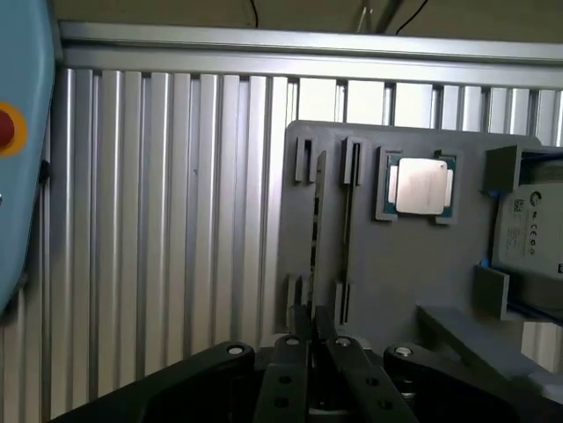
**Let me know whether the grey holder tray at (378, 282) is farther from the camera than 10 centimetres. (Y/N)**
Y

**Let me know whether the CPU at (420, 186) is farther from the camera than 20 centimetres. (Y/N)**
Y

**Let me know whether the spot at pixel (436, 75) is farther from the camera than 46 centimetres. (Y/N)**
N

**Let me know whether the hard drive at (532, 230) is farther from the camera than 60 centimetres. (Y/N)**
N

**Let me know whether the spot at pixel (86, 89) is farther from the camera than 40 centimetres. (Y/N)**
N

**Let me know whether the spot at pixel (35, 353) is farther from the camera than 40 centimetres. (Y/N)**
N

